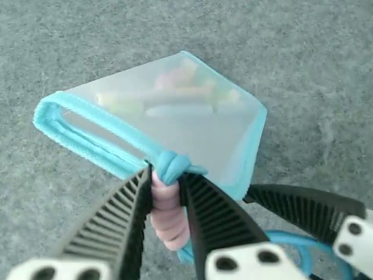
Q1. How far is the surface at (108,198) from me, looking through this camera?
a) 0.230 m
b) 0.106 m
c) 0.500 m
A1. b

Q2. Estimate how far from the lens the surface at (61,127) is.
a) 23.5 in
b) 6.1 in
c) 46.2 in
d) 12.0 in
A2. b

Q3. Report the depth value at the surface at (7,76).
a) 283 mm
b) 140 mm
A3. a

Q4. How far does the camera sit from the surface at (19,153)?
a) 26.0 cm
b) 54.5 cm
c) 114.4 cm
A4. a

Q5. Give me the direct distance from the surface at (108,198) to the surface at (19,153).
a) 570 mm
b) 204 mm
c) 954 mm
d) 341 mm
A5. b

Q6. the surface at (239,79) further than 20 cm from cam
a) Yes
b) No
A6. a

